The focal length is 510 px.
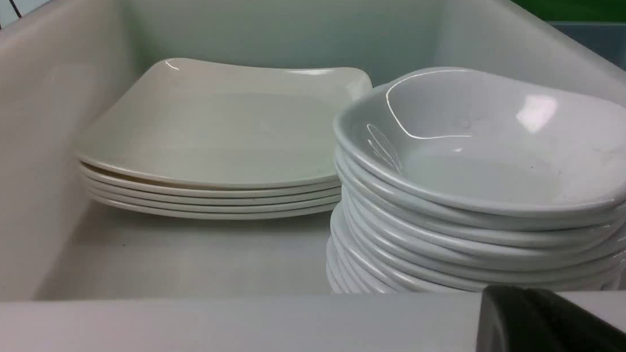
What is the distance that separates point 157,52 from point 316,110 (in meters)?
0.200

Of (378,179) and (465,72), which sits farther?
(465,72)

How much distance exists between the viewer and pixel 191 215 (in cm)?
38.2

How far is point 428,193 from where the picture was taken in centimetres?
19.0

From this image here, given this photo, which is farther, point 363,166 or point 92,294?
point 92,294

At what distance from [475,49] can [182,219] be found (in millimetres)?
308

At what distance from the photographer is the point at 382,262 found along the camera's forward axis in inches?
8.67

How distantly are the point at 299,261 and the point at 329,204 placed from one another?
48 mm

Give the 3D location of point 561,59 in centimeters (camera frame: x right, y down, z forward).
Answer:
(16.6, -7.8, 34.2)

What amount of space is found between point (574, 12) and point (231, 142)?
1.528 feet

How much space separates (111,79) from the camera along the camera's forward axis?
1.641 feet

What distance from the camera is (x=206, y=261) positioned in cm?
37.3

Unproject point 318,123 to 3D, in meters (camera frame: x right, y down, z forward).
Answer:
(0.005, -0.049, 0.480)

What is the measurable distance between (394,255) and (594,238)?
0.075 meters

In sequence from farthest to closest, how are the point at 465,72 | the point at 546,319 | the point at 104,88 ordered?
the point at 104,88 → the point at 465,72 → the point at 546,319

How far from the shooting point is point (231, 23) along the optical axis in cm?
56.3

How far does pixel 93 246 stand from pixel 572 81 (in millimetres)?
352

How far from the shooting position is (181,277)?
0.359 meters

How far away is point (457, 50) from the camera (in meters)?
0.529

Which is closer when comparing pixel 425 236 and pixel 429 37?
pixel 425 236

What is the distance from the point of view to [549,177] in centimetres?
23.7

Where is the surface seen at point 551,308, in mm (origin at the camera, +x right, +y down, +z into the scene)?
(47, 26, 99)

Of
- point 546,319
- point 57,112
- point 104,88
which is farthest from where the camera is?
point 104,88
